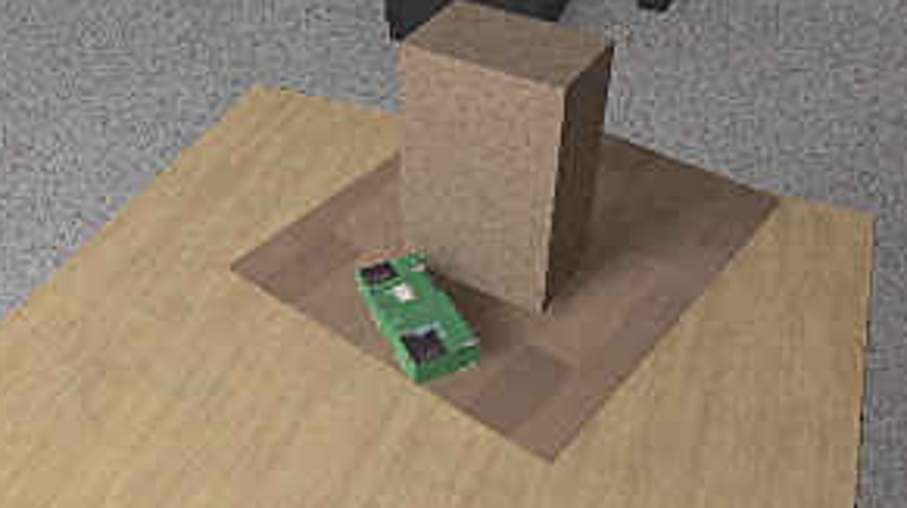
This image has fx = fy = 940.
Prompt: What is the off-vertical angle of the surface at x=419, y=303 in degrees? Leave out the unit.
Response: 90

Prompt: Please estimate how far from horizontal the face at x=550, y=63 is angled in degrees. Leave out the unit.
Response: 0

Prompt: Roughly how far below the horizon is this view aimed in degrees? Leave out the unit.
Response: 40

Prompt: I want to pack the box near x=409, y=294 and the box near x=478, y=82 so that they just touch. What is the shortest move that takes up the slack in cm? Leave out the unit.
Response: 1

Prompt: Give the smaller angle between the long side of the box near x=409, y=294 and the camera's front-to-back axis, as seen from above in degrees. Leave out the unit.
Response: 26

